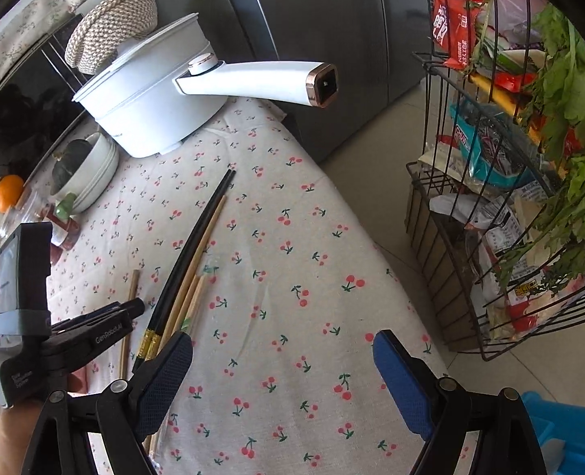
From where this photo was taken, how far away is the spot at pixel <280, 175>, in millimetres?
That's 262 millimetres.
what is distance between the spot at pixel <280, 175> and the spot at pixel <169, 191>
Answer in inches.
6.0 inches or so.
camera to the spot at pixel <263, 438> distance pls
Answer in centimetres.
Its depth is about 13.8 centimetres.
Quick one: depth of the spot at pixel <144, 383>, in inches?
It's 2.5 inches away.
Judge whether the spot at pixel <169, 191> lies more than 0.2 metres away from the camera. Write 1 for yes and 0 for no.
1
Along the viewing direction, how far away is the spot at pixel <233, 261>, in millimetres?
It's about 223 millimetres away.
